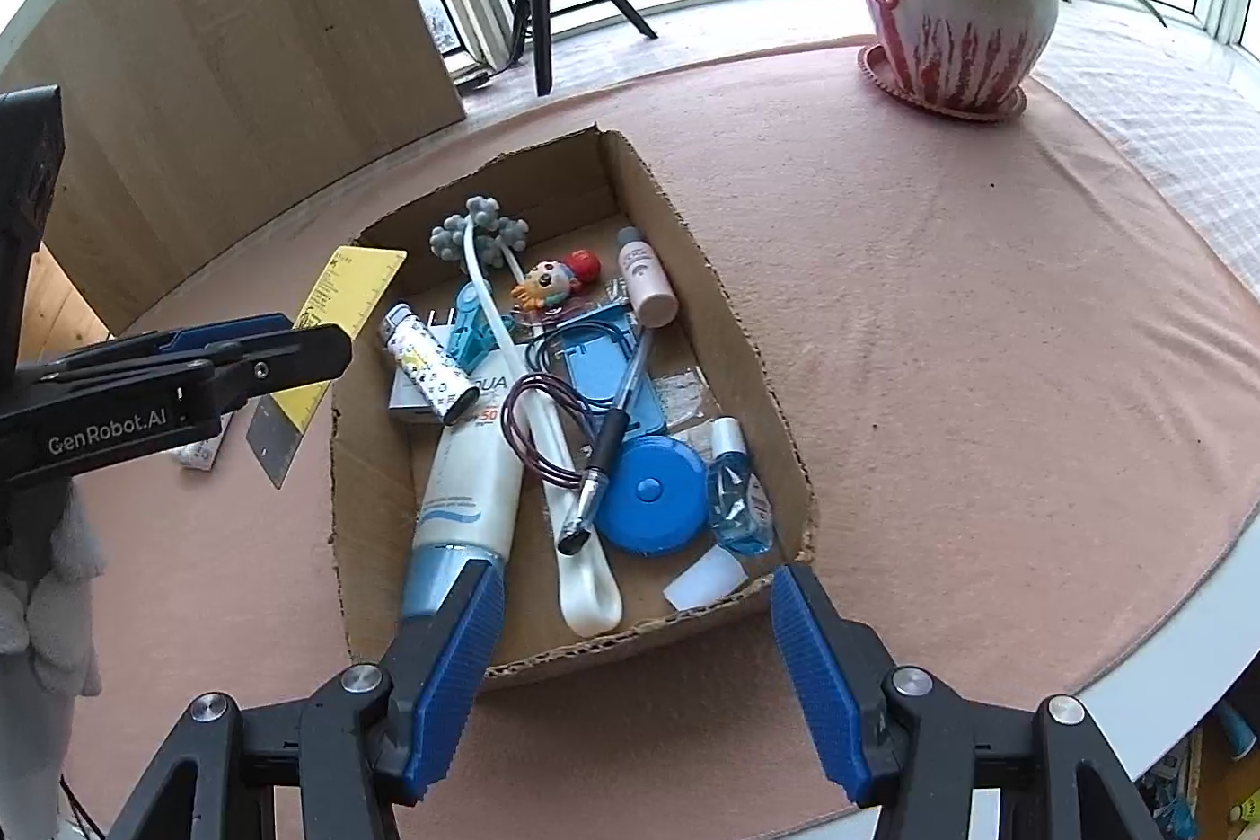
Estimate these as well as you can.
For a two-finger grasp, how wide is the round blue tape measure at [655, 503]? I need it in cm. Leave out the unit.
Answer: 4.1
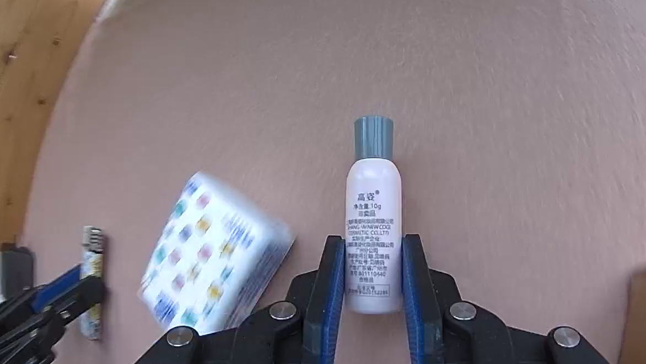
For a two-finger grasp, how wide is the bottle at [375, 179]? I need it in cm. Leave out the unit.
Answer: 1.9
